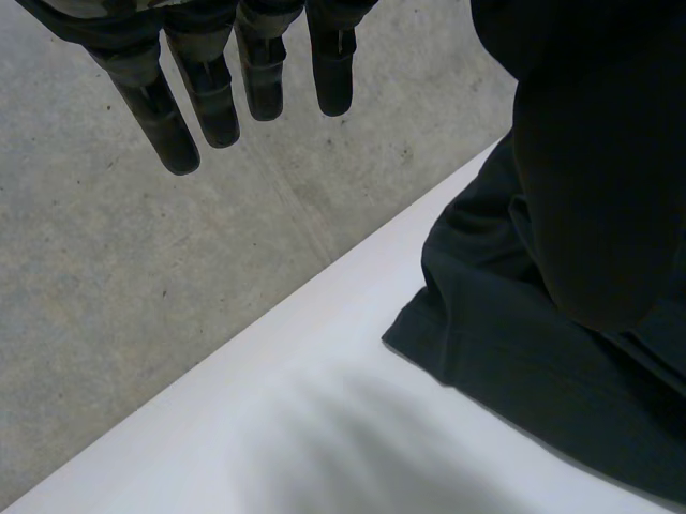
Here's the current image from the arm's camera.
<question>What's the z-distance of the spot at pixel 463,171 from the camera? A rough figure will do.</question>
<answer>roughly 27 inches</answer>
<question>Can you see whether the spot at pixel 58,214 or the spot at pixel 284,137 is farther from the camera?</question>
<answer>the spot at pixel 284,137</answer>
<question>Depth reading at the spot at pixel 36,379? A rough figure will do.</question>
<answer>roughly 18 inches</answer>
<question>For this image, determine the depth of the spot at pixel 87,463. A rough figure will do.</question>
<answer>roughly 18 inches</answer>
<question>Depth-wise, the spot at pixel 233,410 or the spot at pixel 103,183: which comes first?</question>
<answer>the spot at pixel 233,410</answer>
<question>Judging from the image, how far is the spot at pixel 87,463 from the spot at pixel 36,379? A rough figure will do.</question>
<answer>roughly 4 inches</answer>
